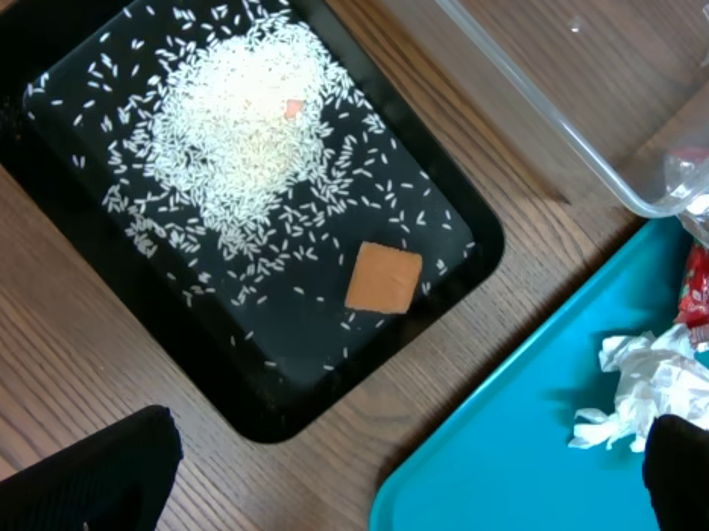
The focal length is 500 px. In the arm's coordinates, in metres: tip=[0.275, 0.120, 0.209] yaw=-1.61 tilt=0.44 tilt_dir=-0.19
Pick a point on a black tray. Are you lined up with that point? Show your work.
Black tray: pixel (44, 25)
Where the gripper would land: (387, 310)
Offset right in the picture ≈ -0.189 m
Offset up in the picture ≈ 0.155 m
Picture right, in the arm's axes = (cos(yaw), sin(yaw)) = (cos(-1.61), sin(-1.61)) = (-0.039, -0.999)
Picture up, in the arm's axes = (-sin(yaw), cos(yaw)) = (0.999, -0.039)
Move = offset right × picture right + offset up × picture up = -0.189 × (-0.039, -0.999) + 0.155 × (0.999, -0.039) = (0.162, 0.183) m
New position = tip + move = (0.275, 0.120) + (0.162, 0.183) = (0.437, 0.303) m
Distance to move = √(0.162² + 0.183²) = 0.244 m
Lined up (within 0.02 m)? 0.244 ≥ 0.02, so no
